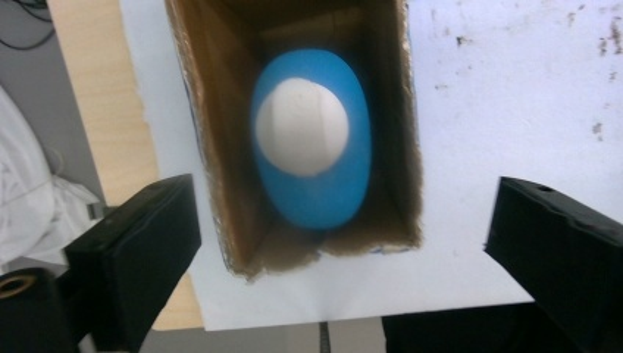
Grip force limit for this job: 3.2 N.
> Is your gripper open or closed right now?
It's open.
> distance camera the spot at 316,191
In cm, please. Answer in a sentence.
The spot at 316,191 is at a depth of 13.6 centimeters.
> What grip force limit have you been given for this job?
3.2 N.
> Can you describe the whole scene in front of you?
I'm looking down at a work surface with a white sheet on it, and an open brown cardboard container with rough edges sits on top. Inside it is a smooth, rounded blue object with a white round patch. Dark gripper fingers show on both sides, and there is some crumpled white material at the far left.
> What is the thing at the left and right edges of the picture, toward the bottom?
Your black gripper fingers.
